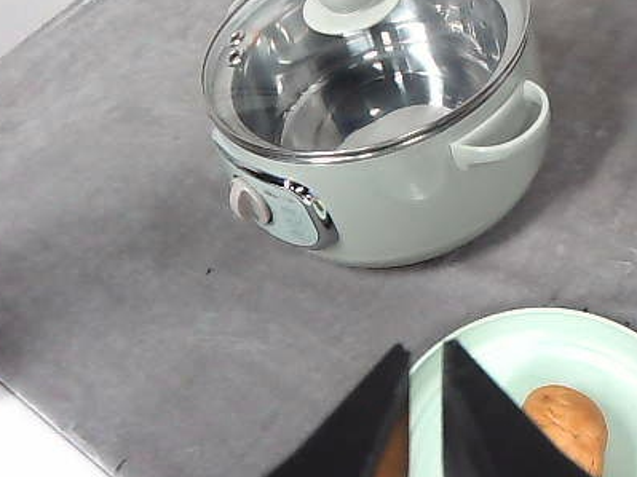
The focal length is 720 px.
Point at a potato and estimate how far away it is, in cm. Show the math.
Position in the image: (567, 428)
Edges: (538, 387), (604, 454)
Size in pixels = sqrt((604 - 538)^2 + (454 - 387)^2) = 94 px
Real size ≈ 5.1 cm
Distance = focal length * real size / size in pixels = 720 * 5.1 / 94 = 39.1 cm
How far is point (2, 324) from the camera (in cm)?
59.7
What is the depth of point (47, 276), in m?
0.621
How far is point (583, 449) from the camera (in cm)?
38.3
